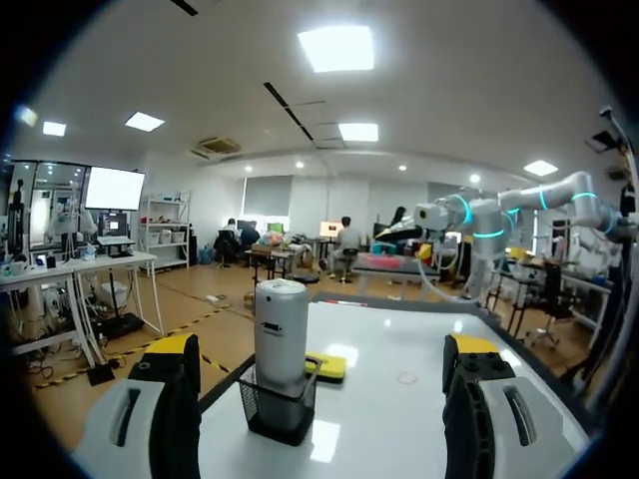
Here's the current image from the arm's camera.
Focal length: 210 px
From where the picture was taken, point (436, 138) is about 2.77 m away.
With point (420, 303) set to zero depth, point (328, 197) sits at 4.17 m.
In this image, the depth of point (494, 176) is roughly 3.43 m.
